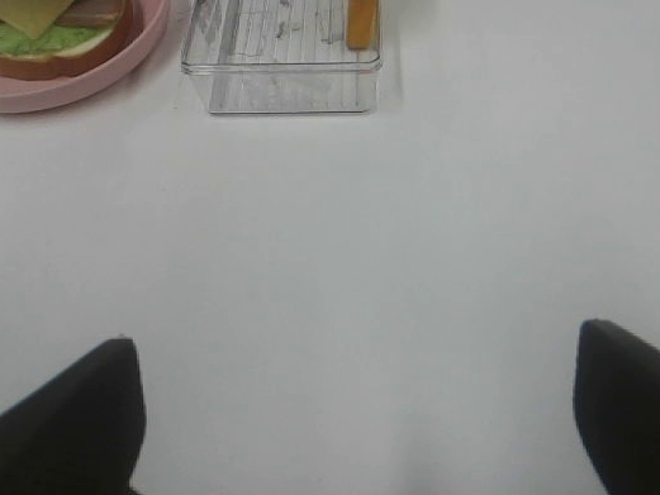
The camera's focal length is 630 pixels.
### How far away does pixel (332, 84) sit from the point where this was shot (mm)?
about 421 millimeters

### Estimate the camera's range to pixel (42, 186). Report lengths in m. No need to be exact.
about 0.42 meters

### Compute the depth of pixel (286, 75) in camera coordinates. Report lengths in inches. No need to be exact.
about 16 inches

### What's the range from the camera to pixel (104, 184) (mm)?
about 423 millimeters

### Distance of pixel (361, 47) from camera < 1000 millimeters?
yes

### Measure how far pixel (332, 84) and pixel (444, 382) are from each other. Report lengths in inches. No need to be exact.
about 8 inches

